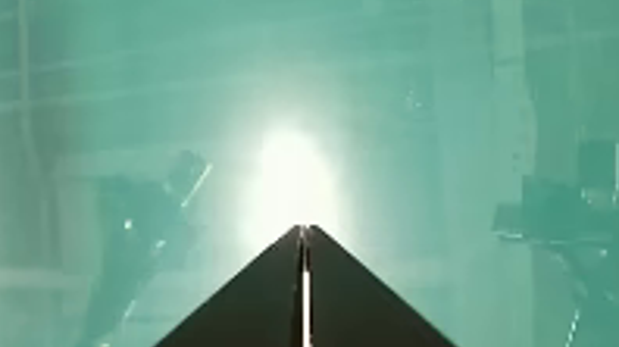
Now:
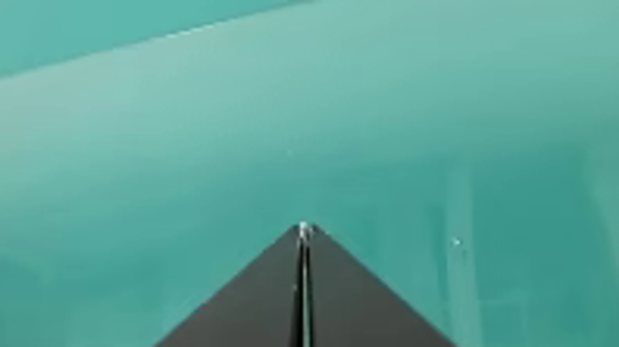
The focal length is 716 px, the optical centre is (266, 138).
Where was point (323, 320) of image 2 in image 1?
on the gripper
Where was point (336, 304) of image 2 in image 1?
on the gripper
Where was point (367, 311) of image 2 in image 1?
on the gripper
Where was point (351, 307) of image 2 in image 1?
on the gripper
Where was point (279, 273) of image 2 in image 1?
on the gripper
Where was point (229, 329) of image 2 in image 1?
on the gripper
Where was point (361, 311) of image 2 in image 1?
on the gripper
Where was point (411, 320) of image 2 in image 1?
on the gripper
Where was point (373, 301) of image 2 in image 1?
on the gripper
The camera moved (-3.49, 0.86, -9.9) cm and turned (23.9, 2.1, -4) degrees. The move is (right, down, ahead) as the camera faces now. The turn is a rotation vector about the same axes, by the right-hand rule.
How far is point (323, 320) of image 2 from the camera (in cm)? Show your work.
Match in image 1: it moves with the camera, so can't triangulate
Depth ≈ 12.5 cm
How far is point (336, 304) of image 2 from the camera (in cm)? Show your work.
Match in image 1: it moves with the camera, so can't triangulate
Depth ≈ 12.3 cm
